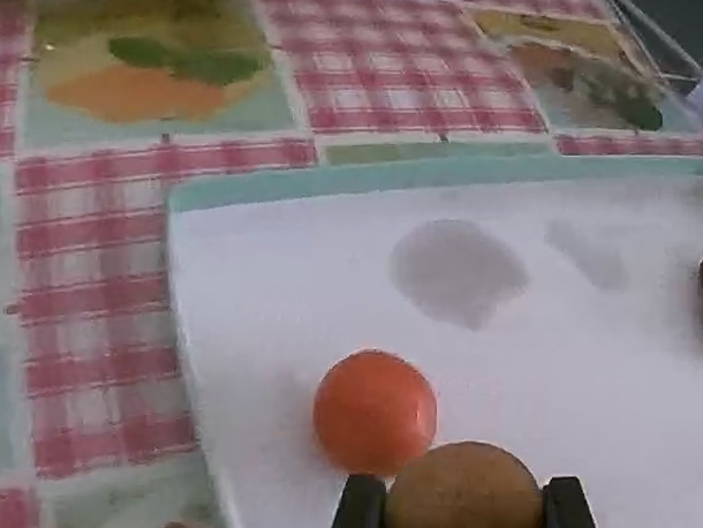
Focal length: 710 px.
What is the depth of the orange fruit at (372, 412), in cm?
21.2
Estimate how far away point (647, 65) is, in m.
0.451
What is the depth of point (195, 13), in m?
0.310
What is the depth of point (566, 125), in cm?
35.5
